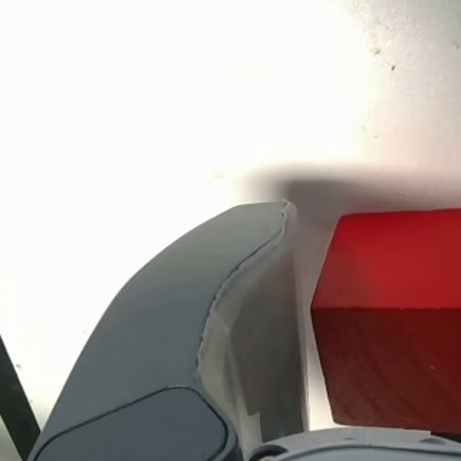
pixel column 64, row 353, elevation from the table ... 0.0 cm
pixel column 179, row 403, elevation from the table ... 8.7 cm
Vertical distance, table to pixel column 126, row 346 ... 7.8 cm
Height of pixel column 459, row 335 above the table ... 4.2 cm
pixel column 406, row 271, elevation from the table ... 2.8 cm
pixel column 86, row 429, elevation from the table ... 9.3 cm
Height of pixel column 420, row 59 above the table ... 0.0 cm
